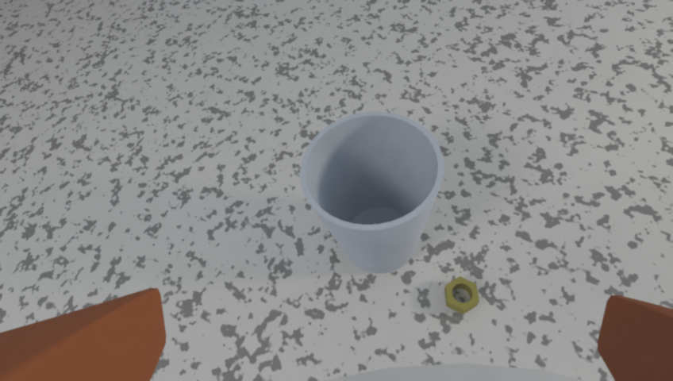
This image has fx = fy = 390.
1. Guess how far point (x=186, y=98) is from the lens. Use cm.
40.1
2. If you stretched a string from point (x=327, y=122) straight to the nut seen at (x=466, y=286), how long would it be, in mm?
184
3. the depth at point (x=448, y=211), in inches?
11.5
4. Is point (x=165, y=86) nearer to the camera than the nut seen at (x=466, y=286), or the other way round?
nut seen at (x=466, y=286)
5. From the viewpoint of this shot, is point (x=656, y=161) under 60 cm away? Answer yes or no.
yes
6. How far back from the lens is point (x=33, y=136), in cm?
40.5
